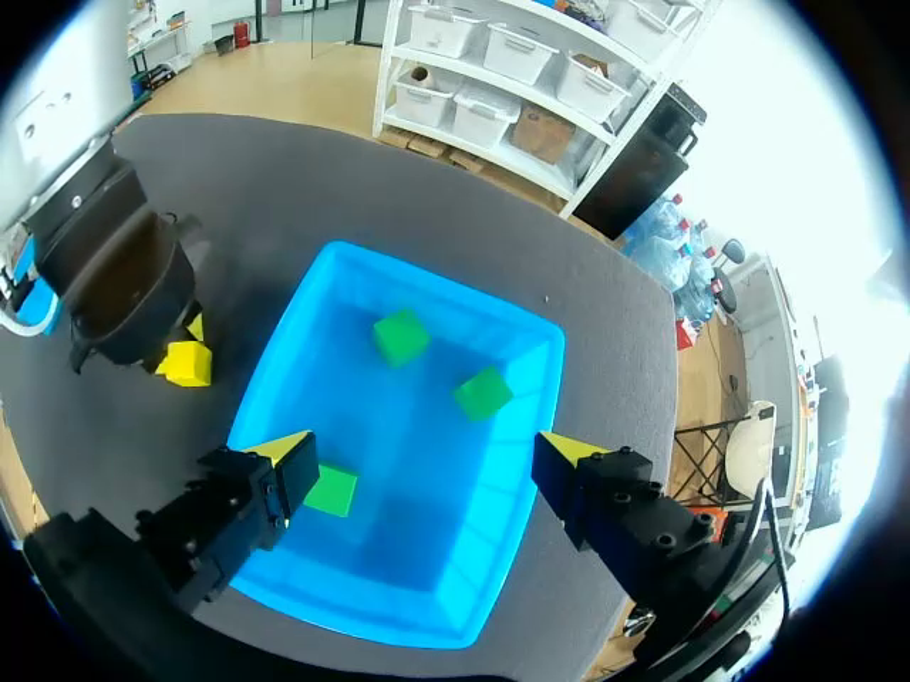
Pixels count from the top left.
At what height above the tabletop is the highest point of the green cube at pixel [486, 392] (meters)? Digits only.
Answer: 0.039
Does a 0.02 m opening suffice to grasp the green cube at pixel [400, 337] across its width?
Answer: No.
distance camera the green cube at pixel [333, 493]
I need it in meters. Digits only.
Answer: 0.158
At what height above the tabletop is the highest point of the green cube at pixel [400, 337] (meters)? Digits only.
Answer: 0.036
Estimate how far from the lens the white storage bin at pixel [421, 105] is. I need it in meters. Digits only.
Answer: 1.130
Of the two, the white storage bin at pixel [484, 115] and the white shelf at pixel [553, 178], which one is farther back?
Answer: white shelf
